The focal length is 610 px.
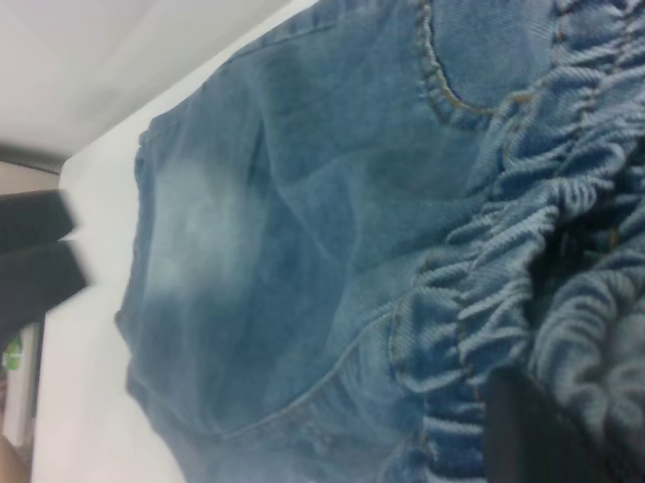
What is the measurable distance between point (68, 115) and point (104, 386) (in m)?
0.376

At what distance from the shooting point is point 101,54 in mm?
633

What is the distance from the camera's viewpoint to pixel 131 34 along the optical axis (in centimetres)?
59.6

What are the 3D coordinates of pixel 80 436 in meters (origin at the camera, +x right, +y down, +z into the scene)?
(-0.258, 0.207, 0.675)

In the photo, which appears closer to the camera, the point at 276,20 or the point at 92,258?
the point at 276,20

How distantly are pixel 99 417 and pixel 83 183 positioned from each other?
0.338m

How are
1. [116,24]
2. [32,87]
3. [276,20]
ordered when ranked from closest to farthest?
1. [276,20]
2. [116,24]
3. [32,87]

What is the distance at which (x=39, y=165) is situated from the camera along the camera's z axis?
982 mm

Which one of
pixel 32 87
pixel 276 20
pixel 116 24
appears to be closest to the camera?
pixel 276 20

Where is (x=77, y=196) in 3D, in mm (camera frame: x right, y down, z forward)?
(-328, -69, 843)

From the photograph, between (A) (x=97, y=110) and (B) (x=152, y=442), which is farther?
(A) (x=97, y=110)

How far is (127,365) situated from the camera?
1.840ft

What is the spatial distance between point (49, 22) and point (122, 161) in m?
0.171

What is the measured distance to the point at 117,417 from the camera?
0.588 meters

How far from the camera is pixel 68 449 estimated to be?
2.327 feet

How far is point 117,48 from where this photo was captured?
2.039 ft

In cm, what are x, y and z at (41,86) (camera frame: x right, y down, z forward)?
(-31.8, -18.7, 71.6)

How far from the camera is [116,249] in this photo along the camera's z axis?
66.9 centimetres

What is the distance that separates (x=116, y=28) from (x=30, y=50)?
0.371 feet

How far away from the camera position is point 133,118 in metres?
0.689

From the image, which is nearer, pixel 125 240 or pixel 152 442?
pixel 152 442

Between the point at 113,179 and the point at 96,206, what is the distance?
6.0 cm

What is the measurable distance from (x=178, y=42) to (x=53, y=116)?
0.303 m
